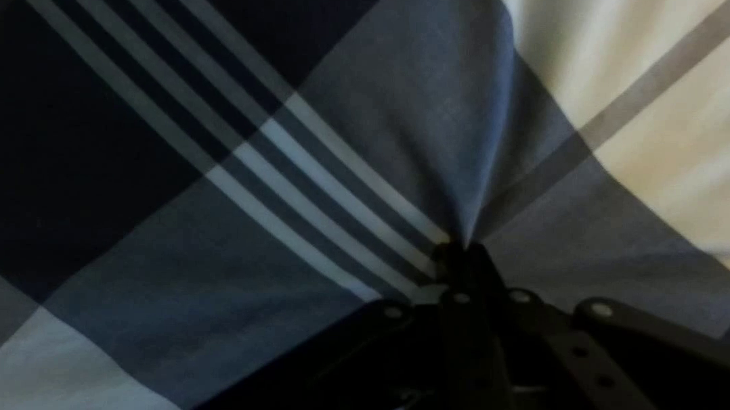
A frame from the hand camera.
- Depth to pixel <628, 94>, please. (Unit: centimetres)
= 14.9
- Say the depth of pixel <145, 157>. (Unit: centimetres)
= 14.2
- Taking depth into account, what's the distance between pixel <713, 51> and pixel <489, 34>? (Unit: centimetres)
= 6.8
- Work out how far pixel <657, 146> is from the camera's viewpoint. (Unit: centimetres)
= 15.3
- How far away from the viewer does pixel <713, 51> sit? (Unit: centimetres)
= 14.7
